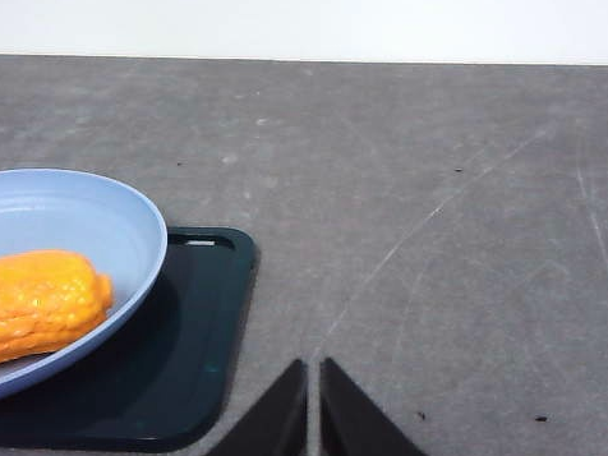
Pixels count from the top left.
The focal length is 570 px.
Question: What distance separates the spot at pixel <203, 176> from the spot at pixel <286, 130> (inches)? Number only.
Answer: 4

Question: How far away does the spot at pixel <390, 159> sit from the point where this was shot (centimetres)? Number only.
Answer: 48

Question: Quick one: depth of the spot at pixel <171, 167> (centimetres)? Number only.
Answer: 46

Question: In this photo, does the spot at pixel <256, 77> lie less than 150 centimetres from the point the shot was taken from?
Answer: Yes.

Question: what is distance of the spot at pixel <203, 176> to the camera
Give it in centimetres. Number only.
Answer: 45

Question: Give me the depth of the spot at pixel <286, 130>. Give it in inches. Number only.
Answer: 21

